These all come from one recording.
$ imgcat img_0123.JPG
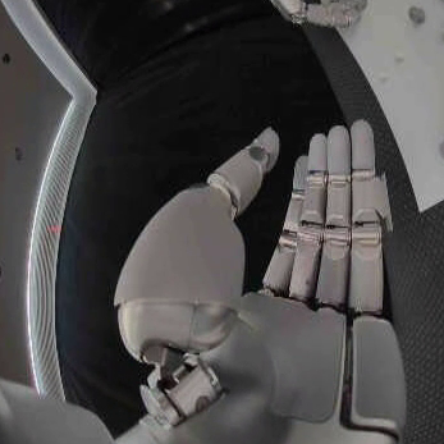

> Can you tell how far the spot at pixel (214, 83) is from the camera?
99.0 centimeters, roughly.
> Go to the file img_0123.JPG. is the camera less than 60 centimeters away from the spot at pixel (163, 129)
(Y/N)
N
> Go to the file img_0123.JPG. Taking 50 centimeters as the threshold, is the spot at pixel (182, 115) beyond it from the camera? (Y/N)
Y
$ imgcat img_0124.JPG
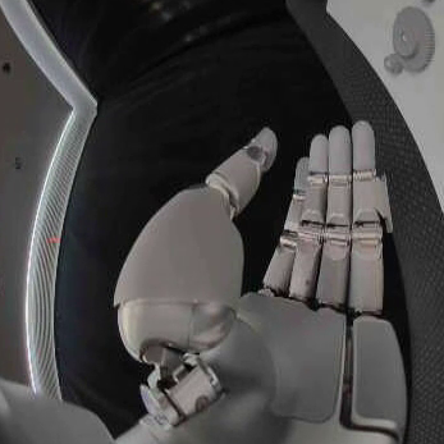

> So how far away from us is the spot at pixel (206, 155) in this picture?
84.5 centimeters.
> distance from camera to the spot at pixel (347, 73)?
It's 24.2 centimeters away.
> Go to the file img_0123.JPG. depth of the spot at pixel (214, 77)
Its depth is about 101.1 centimeters.
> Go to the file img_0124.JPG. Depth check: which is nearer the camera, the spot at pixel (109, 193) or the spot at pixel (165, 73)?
The closer one is the spot at pixel (109, 193).
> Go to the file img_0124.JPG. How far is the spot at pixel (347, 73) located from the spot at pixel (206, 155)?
~68.8 centimeters
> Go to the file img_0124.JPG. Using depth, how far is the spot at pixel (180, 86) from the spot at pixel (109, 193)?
About 79.2 centimeters, straight-line.
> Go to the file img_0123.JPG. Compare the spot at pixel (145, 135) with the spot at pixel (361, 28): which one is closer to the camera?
Should be the spot at pixel (361, 28).
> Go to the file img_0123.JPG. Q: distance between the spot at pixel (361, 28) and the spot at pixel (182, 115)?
About 99.7 centimeters.
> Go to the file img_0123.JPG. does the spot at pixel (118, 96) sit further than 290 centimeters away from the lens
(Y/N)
N
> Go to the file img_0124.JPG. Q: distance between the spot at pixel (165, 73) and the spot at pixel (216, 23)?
About 57.9 centimeters, straight-line.
